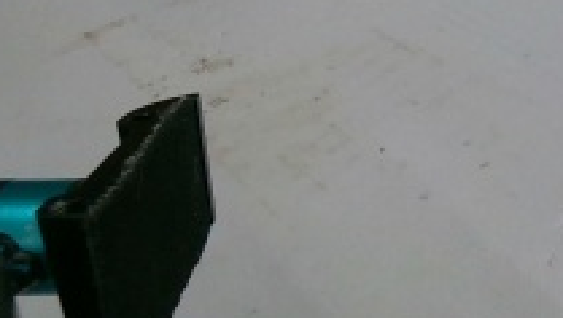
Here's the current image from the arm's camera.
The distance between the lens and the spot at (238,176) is 250 mm.
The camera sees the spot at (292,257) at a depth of 217 mm.
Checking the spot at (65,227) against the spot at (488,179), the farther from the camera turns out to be the spot at (488,179).
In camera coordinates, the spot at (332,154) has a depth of 253 mm.
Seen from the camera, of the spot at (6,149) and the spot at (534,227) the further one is the spot at (6,149).
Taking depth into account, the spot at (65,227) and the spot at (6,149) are 221 mm apart.
